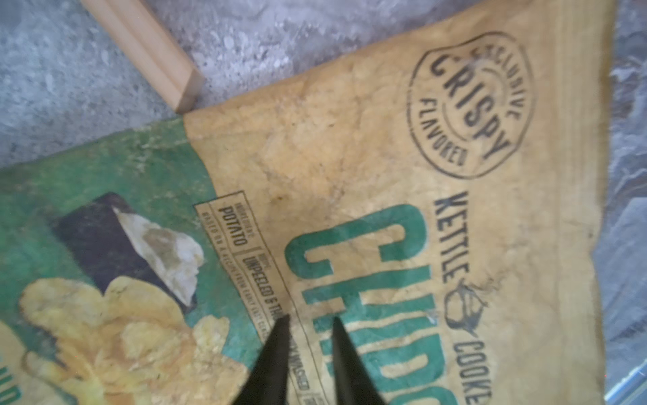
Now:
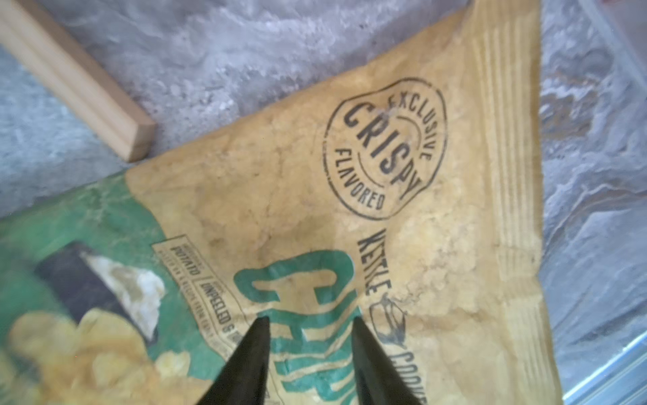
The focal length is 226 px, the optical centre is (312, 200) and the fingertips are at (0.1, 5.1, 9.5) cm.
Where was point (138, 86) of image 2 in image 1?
[190, 36]
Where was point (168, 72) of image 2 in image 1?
[224, 22]
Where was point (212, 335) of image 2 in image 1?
[253, 304]
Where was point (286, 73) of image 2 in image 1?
[345, 33]
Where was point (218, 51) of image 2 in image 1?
[279, 4]
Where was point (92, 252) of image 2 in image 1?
[127, 209]
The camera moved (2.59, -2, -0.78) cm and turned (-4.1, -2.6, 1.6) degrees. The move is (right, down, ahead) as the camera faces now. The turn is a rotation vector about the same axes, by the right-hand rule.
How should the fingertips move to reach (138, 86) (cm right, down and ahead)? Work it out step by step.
Same point in image 1: (190, 36)
Lens distortion: small
Corrected for the turn = (190, 36) rotated by (4.1, 2.6, -1.6) degrees = (192, 18)
Shift in y = 18 - 86 = -68 px
Pixels from centre = 18 - 200 = -182 px
Depth = (focal length * move down - pixels from centre * move ahead) / shift = (226 * (-2) - (-182) * (-0.78)) / (-68) = (-452 - 141.96) / (-68) = -593.96 / (-68) = 8.7 cm
Right of the camera: about -6.7 cm
Down from the camera: about -4.1 cm
From the fingertips = (right, down, depth) - fingertips = (-6.7, -4.1, 8.7) - (0.1, 5.1, 9.5) = (-6.8, -9.2, -0.8) cm
Between the fingers? no
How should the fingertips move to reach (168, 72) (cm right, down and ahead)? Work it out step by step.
Same point in image 1: (224, 22)
Lens distortion: small
Corrected for the turn = (224, 22) rotated by (4.1, 2.6, -1.6) degrees = (225, 0)
Shift in y = 0 - 72 = -72 px
Pixels from centre = 0 - 200 = -200 px
Depth = (focal length * move down - pixels from centre * move ahead) / shift = (226 * (-2) - (-200) * (-0.78)) / (-72) = (-452 - 156) / (-72) = -608 / (-72) = 8.4 cm
Right of the camera: about -5.3 cm
Down from the camera: about -4.4 cm
From the fingertips = (right, down, depth) - fingertips = (-5.3, -4.4, 8.4) - (0.1, 5.1, 9.5) = (-5.4, -9.5, -1.1) cm
Between the fingers? no
